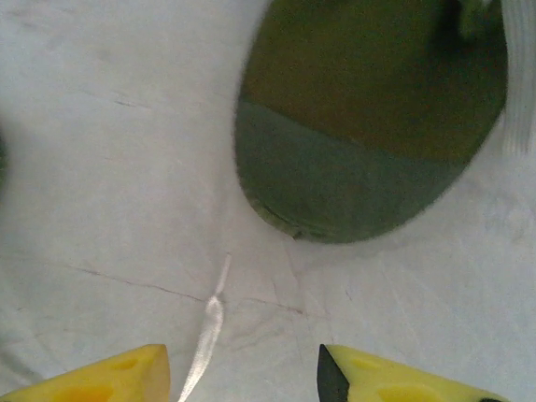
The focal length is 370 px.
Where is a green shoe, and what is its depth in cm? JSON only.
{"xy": [372, 98], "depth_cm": 13.1}
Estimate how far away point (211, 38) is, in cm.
17.4
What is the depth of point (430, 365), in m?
0.165
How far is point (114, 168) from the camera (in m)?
0.172
